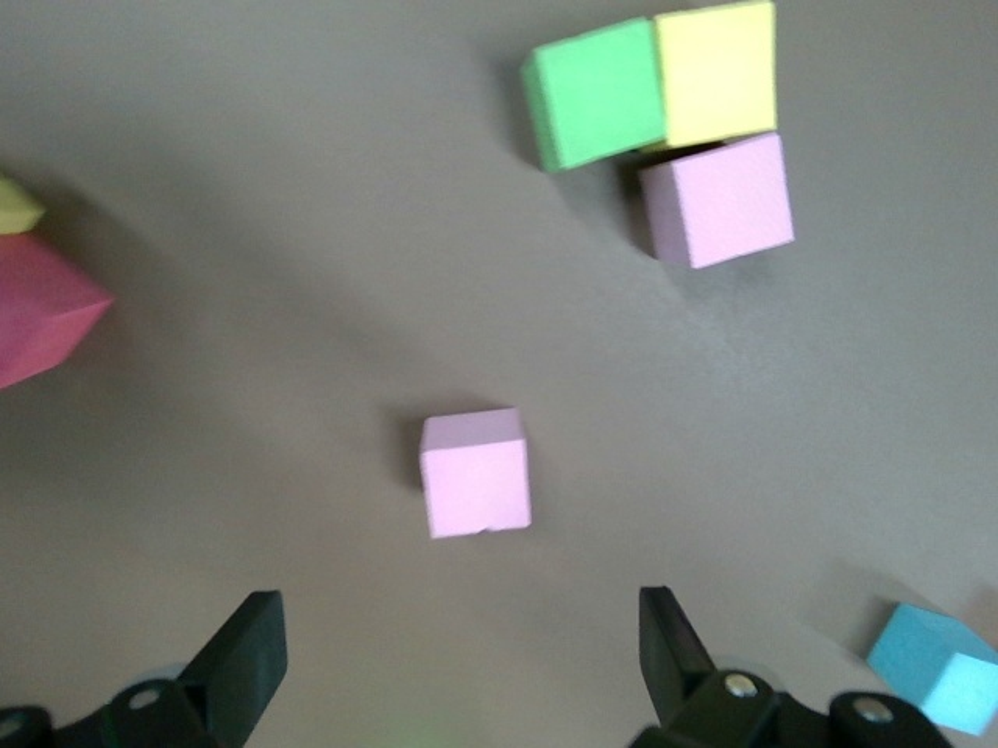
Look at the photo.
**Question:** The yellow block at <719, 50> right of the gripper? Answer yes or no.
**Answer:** Yes.

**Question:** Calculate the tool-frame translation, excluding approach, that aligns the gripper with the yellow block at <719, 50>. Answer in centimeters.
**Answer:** Right by 12.5 cm; up by 21.1 cm.

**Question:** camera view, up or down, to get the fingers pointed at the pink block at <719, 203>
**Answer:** Up.

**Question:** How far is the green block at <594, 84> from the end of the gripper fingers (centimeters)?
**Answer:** 26.3 cm.

